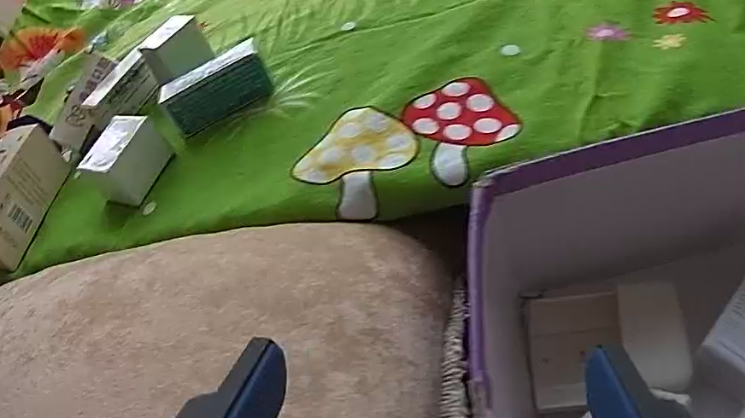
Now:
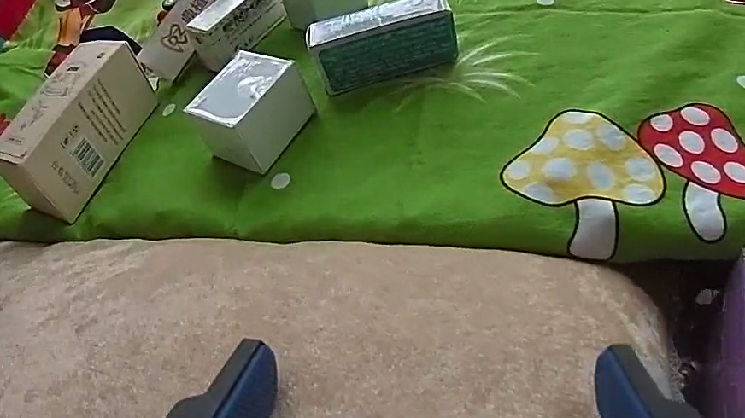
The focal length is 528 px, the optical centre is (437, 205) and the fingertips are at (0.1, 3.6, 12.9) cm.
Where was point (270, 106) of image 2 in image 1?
[135, 153]
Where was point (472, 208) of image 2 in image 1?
[266, 197]
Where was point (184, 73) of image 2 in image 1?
[88, 143]
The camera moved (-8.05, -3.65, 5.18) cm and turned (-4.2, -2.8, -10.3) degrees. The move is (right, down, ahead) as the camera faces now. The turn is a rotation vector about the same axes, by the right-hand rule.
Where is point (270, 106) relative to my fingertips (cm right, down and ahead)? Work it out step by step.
Match in image 1: (135, 153)
Lens distortion: too large to triangulate
Estimated depth ≈ 22.4 cm
Right of the camera ≈ -7.5 cm
Down from the camera ≈ -4.4 cm
From the fingertips = (right, down, depth) - fingertips = (-7.5, -4.4, 22.4) - (0.1, 3.6, 12.9) = (-7.6, -8.0, 9.5) cm
Between the fingers? no
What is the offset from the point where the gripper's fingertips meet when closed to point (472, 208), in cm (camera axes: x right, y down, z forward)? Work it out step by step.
Match in image 1: (266, 197)
Lens distortion: small
With the camera's turn undone = (266, 197) rotated by (4.2, 2.8, 10.3) degrees = (301, 131)
Parallax in x = 301 - 472 = -171 px
Pixels from centre = 301 - 437 = -136 px
Depth = (focal length * move right - pixels from centre * move ahead) / parallax = (528 * (-8.05) - (-136) * 5.18) / (-171) = (-4250.4 - (-704.48)) / (-171) = -3545.92 / (-171) = 20.7 cm
Right of the camera = (x - centre x) * depth / focal length = (472 - 437) * 20.7 / 528 = 1.4 cm
Down from the camera = (y - centre y) * depth / focal length = (208 - 205) * 20.7 / 528 = 0.1 cm
From the fingertips = (right, down, depth) - fingertips = (1.4, 0.1, 20.7) - (0.1, 3.6, 12.9) = (1.3, -3.5, 7.8) cm
Between the fingers? no
